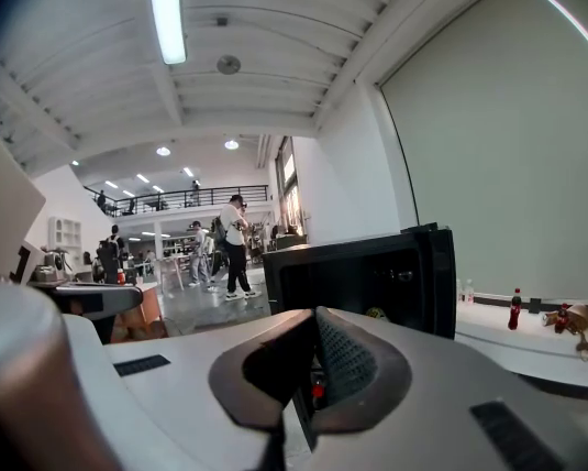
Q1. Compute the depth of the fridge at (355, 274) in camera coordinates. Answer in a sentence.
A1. The range from the camera to the fridge at (355, 274) is 0.6 m.

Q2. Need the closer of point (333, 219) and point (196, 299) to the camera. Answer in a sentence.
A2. In this photo, of point (333, 219) and point (196, 299), the one closer to the camera is point (333, 219).

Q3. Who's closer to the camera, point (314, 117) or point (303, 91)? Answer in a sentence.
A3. Between point (314, 117) and point (303, 91), the one closer to the camera is point (303, 91).

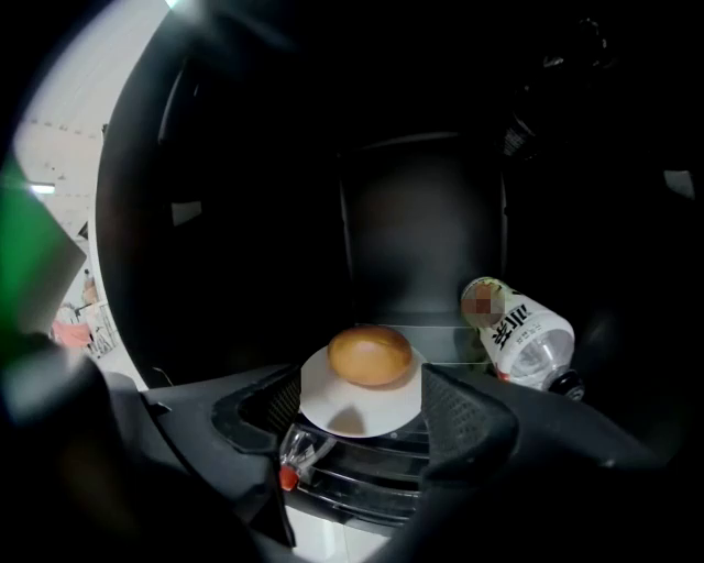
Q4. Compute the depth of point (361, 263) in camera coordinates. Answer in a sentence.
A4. The range from the camera to point (361, 263) is 0.3 m.

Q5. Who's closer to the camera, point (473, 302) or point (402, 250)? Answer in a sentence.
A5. Between point (473, 302) and point (402, 250), the one closer to the camera is point (473, 302).

